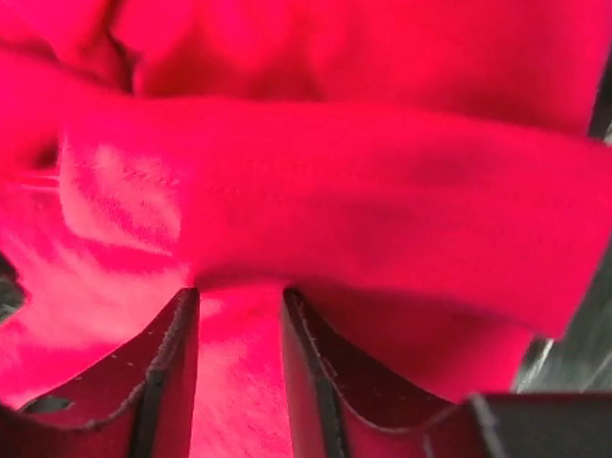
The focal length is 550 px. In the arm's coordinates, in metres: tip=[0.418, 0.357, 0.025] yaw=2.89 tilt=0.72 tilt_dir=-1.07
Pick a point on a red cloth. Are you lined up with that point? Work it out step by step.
Red cloth: pixel (324, 92)
Spot straight below the gripper: (238, 303)
Offset right in the picture ≈ 0.021 m
Offset up in the picture ≈ 0.057 m
Picture right, in the arm's axes = (cos(yaw), sin(yaw)) = (cos(2.89), sin(2.89)) = (-0.969, 0.249)
Picture up, in the arm's axes = (-sin(yaw), cos(yaw)) = (-0.249, -0.969)
Move = offset right * picture right + offset up * picture up = 0.021 * (-0.969, 0.249) + 0.057 * (-0.249, -0.969) = (-0.035, -0.050) m
Goal = tip + move = (0.418, 0.357) + (-0.035, -0.050) = (0.383, 0.307) m
Length of the move = sqrt((-0.035)^2 + (-0.050)^2) = 0.061 m
Lined up (within 0.02 m)? 0.061 >= 0.02, so no
